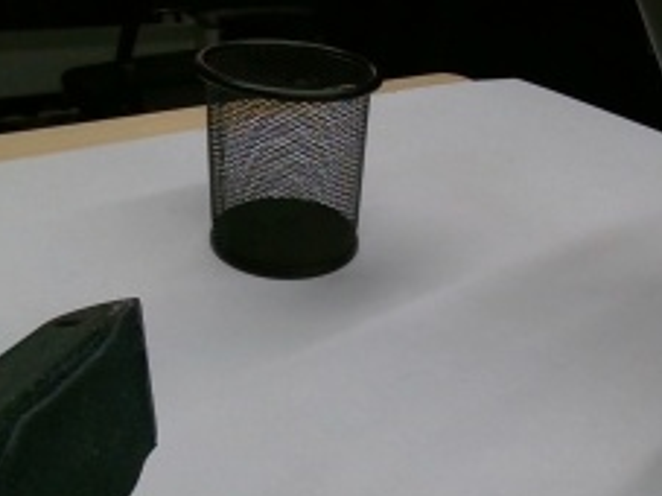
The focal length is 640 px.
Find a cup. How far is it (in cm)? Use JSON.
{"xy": [298, 156], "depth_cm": 29.5}
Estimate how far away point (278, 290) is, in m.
0.325
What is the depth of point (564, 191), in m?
0.476
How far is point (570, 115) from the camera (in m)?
0.633
